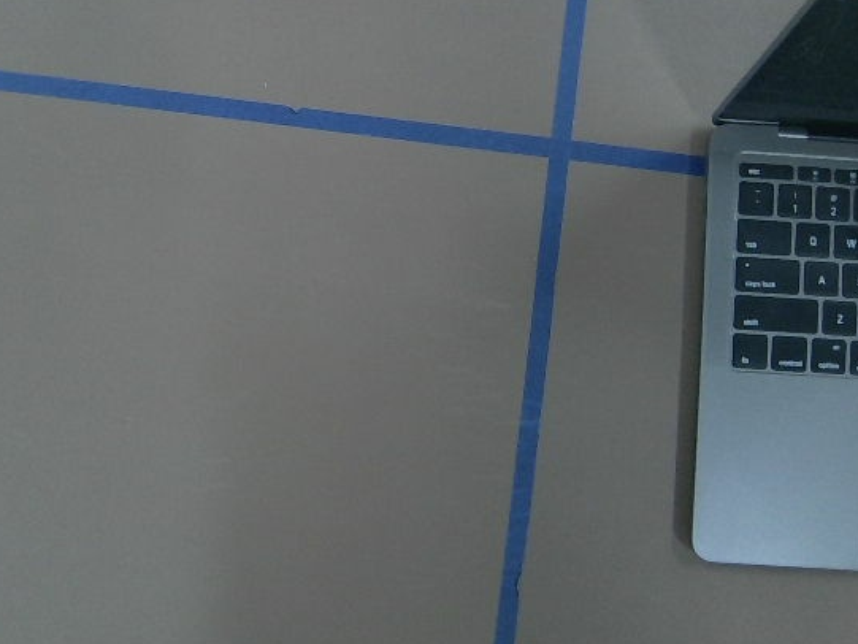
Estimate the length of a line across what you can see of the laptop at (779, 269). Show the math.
Actual size: about 24.7 cm
Edge pixels: (779, 38), (779, 565)
Apparent size = 565 - 38 = 527 px
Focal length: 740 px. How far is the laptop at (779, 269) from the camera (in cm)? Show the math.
Depth = focal length * actual size / apparent size = 740 * 24.7 / 527 = 34.7 cm
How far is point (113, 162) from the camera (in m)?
0.367
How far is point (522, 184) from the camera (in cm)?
36.9
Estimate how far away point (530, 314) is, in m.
0.368
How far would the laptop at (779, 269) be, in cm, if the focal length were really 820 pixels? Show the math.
Depth = focal length * actual size / apparent size = 820 * 24.7 / 527 = 38.4 cm
